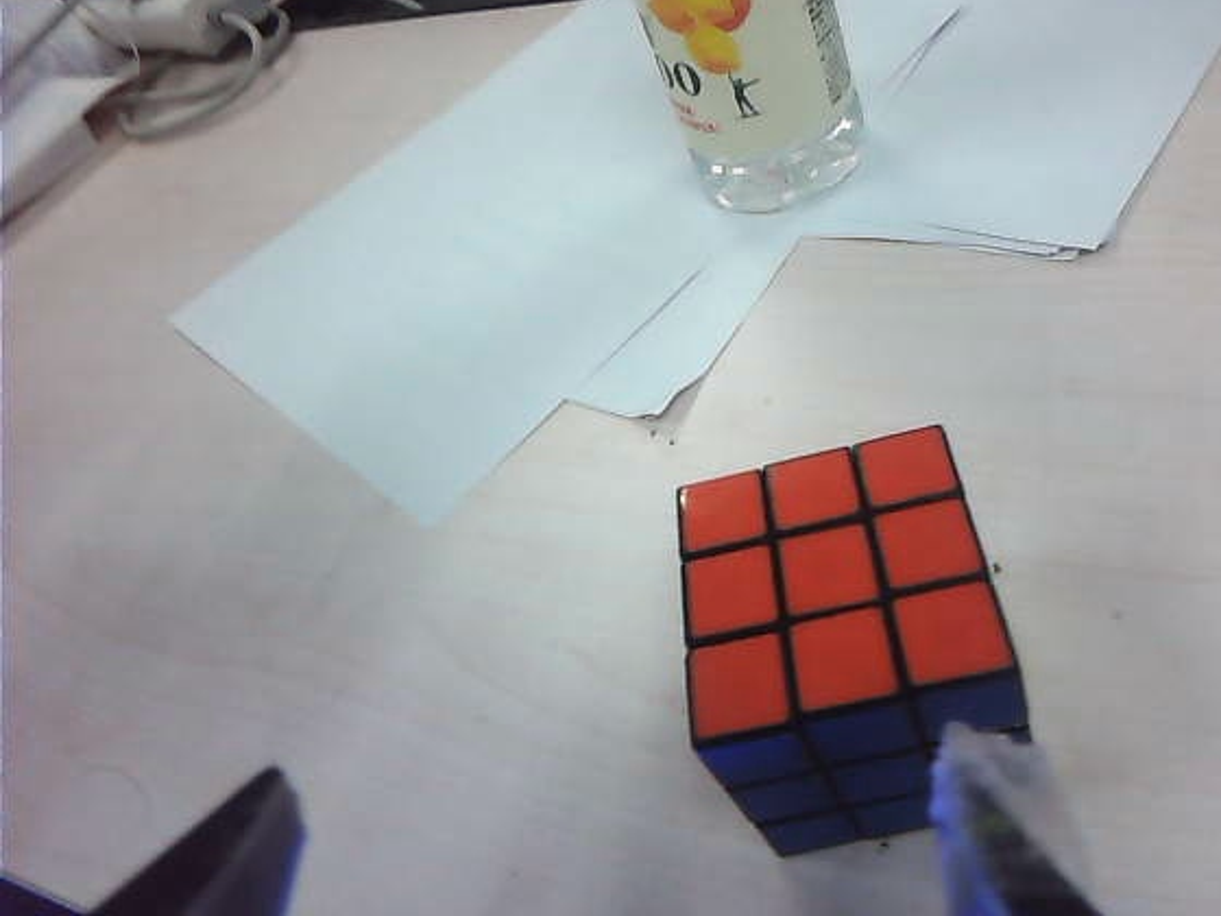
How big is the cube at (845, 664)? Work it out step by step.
Real span: about 7.7 cm
Edges: (795, 458), (887, 833)
Span in the image = sqrt((887 - 795)^2 + (833 - 458)^2) = 386 px
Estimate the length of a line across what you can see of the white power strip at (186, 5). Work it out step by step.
Real span: about 11.7 cm
Edges: (83, 5), (269, 5)
Span in the image = 269 - 83 = 186 px
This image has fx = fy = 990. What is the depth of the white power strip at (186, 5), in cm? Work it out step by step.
Depth = focal length * real span / span in the image = 990 * 11.7 / 186 = 62.3 cm
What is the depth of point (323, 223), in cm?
44.7
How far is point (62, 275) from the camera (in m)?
0.49
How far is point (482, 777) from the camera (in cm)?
24.1
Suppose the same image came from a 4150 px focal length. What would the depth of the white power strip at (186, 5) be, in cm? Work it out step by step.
Depth = focal length * real span / span in the image = 4150 * 11.7 / 186 = 261.0 cm
